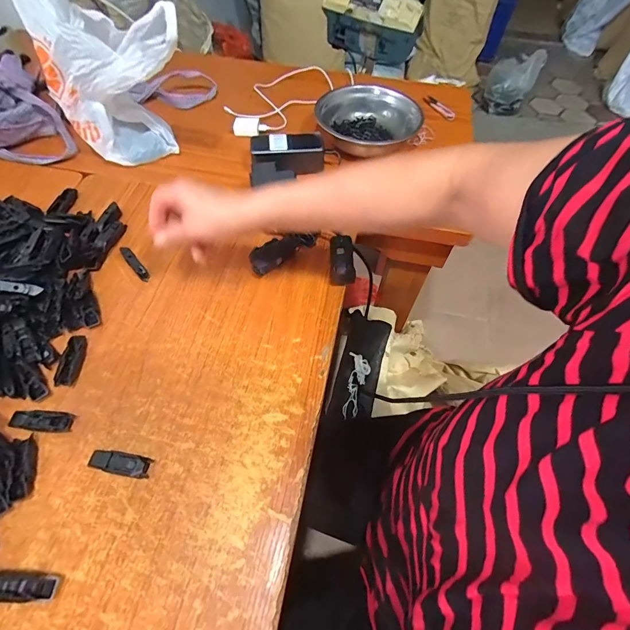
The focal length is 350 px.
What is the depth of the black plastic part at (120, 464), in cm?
38.1
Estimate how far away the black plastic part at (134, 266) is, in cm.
51.5
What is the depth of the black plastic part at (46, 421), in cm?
40.2
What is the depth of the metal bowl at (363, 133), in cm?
67.9
